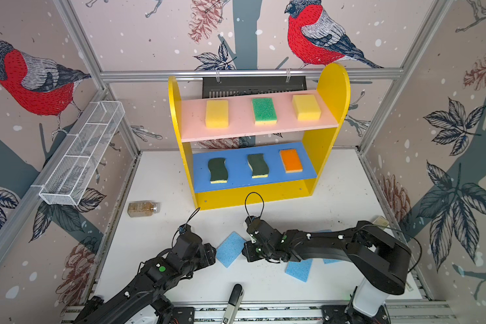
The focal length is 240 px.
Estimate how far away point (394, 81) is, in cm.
97.0
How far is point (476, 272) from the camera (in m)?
0.67
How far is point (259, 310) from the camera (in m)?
0.78
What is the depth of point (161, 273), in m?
0.57
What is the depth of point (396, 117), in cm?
100.3
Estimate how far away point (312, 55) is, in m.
0.92
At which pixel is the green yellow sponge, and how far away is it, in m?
(264, 114), 0.739 m
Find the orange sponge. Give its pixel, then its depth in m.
(292, 163), 0.967 m
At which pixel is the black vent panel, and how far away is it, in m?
(213, 87), 0.956 m
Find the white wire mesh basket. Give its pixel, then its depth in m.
(66, 185), 0.708 m
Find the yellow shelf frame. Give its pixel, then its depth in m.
(338, 92), 0.685 m
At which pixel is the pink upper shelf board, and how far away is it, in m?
(240, 117), 0.758 m
